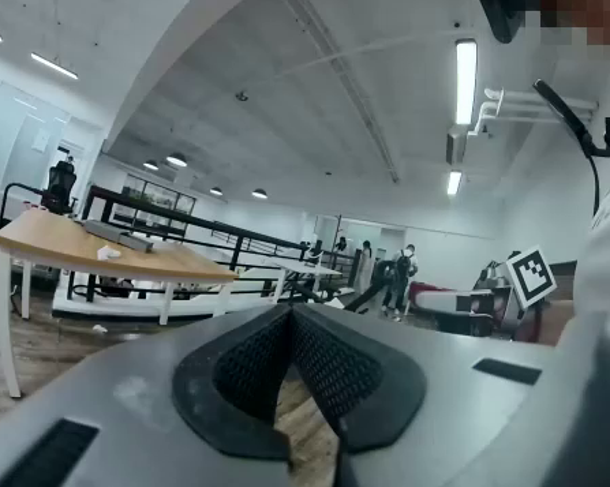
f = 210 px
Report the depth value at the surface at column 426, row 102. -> ~2.43 m
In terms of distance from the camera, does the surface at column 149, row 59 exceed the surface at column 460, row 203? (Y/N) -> N
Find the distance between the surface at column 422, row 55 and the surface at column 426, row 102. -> ~0.89 m
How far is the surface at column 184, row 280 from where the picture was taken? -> ~0.99 m
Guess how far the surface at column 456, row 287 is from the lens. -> ~4.75 m
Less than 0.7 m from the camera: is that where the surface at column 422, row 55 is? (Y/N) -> N
